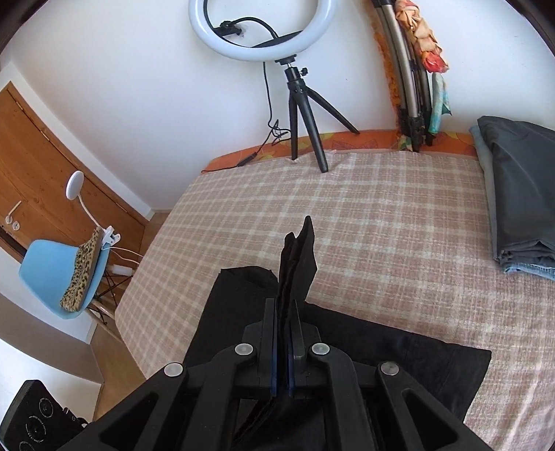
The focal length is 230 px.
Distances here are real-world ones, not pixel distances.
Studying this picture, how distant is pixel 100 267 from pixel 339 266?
899 millimetres

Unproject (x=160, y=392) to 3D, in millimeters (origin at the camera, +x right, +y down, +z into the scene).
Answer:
(-35, 49, 47)

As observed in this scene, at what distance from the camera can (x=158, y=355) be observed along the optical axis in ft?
1.093

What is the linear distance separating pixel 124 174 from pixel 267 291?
1506 millimetres

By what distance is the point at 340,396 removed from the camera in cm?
4.8

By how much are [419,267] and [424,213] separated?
8.6cm

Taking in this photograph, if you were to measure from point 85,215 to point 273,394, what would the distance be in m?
1.663

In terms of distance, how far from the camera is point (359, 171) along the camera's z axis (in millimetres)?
374

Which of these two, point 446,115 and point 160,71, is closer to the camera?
point 446,115

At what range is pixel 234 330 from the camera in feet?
0.912

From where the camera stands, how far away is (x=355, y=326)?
0.204 meters

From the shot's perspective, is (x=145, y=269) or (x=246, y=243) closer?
(x=246, y=243)

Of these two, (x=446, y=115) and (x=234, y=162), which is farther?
(x=234, y=162)

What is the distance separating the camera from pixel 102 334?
3.842 feet

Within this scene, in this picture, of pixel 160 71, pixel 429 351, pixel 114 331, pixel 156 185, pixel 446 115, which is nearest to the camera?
pixel 429 351

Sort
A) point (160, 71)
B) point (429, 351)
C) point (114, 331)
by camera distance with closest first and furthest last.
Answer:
point (429, 351), point (160, 71), point (114, 331)

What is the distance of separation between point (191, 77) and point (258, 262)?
51.9 centimetres

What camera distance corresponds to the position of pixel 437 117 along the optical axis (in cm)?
26.8

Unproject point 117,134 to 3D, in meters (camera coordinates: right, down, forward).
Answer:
(-0.802, -0.481, 0.864)

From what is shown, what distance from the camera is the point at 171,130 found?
71.6 centimetres

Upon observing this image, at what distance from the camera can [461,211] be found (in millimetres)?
239

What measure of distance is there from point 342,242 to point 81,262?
1.146 metres

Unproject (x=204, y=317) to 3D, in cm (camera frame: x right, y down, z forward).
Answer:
(-11.4, 14.2, 31.8)
